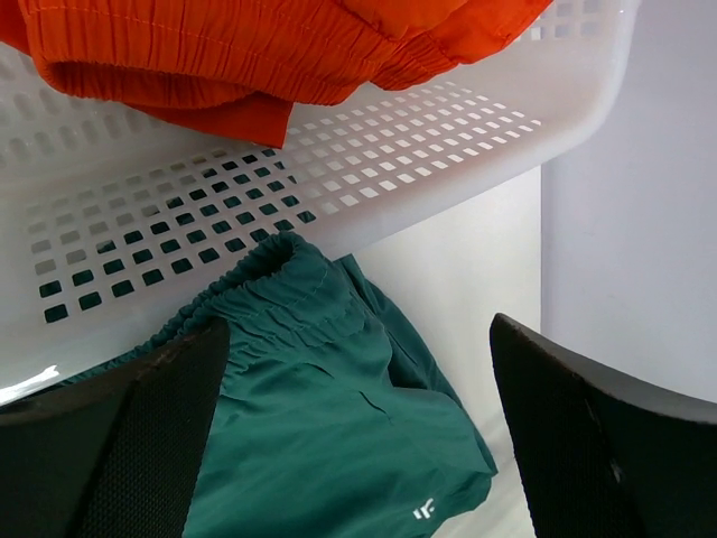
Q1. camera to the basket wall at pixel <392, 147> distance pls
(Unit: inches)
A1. Approximately 9.1 in

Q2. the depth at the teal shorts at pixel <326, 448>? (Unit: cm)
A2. Approximately 37.0 cm

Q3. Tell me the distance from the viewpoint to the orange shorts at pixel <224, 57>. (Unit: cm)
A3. Approximately 17.5 cm

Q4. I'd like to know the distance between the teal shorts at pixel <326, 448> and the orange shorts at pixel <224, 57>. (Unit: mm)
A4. Approximately 312 mm

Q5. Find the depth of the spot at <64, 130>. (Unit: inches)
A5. Approximately 7.7 in

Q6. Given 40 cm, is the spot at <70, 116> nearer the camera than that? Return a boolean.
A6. True

